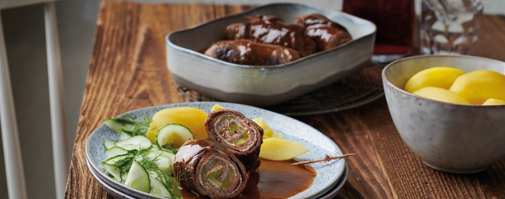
[request] How far into the scene is the glazed stoneware dish seen at (266, 76), counting from the camera?
[reply] 81.1 cm
[request] Determine whether the cucumber slice seen at (172, 136) or the spot at pixel (408, 11) is closer to the camera.
[reply] the cucumber slice seen at (172, 136)
[request] Check if the spot at pixel (366, 10) is closer to camera than the boiled potato seen at (433, 78). (Y/N)
[reply] N
[request] Give me the range from the camera to the skewer stick.
[reply] 68.9 cm
[request] What is the true 3D distance from the yellow potato seen at (180, 118) to the spot at pixel (366, 10)?
[reply] 44.4 cm
[request] Estimate depth: the yellow potato seen at (180, 118).
[reply] 73.9 cm
[request] What distance separates the glazed stoneware dish seen at (266, 76) from the skewer stick seen at (323, 159)?
[reply] 15.9 cm
[request] What's the range from the camera to the spot at pixel (160, 132)?
[reply] 71.5 cm
